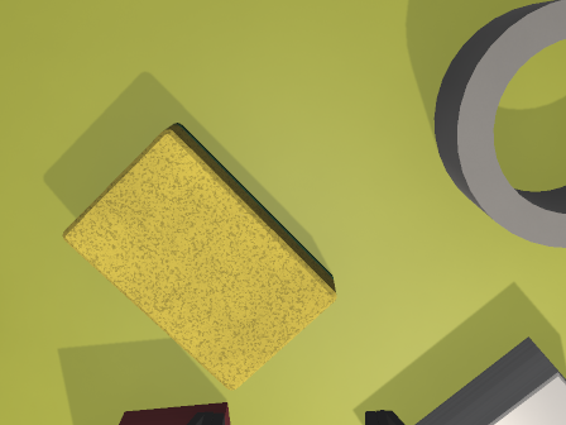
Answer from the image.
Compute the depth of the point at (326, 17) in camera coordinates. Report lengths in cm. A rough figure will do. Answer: 32
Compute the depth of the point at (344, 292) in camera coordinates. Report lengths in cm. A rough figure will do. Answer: 36
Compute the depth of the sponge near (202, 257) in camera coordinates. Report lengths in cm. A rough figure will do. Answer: 32
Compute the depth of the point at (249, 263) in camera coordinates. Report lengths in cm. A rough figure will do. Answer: 32
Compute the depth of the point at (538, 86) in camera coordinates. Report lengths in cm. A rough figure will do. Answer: 33
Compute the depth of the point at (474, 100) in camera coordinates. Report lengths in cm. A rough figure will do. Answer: 29
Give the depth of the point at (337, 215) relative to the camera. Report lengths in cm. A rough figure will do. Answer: 35
